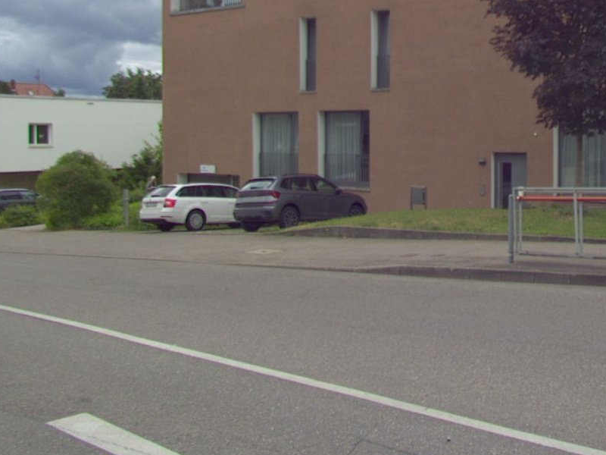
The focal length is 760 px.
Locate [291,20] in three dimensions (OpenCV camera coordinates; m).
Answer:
(-0.42, -7.09, 26.65)

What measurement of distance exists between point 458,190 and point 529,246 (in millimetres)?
11214

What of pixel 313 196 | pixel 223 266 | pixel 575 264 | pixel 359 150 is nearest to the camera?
pixel 575 264

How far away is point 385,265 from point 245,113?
17890 mm

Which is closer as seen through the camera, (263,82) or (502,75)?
(502,75)

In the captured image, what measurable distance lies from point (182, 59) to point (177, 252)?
1570 cm

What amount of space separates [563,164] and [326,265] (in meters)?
11.4

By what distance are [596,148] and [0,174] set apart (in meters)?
43.1

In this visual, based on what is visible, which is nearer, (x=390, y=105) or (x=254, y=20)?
(x=390, y=105)

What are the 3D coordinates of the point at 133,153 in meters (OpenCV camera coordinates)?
(-10.13, -4.46, 48.19)

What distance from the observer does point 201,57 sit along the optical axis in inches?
1172

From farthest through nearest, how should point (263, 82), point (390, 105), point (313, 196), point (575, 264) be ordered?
1. point (263, 82)
2. point (390, 105)
3. point (313, 196)
4. point (575, 264)

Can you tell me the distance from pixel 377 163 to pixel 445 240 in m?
11.2

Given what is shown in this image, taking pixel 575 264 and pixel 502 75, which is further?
pixel 502 75

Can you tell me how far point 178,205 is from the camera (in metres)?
23.5

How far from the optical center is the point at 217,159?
29.7m

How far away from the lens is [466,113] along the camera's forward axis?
22482mm

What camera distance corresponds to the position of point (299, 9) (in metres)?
26.4

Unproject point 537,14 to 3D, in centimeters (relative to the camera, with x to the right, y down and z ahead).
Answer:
(495, -438, 1521)

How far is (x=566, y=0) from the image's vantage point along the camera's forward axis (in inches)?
550

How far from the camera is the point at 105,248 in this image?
18.8 meters

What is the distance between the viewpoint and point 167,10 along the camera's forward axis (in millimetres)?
30838

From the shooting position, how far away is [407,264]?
11399 millimetres
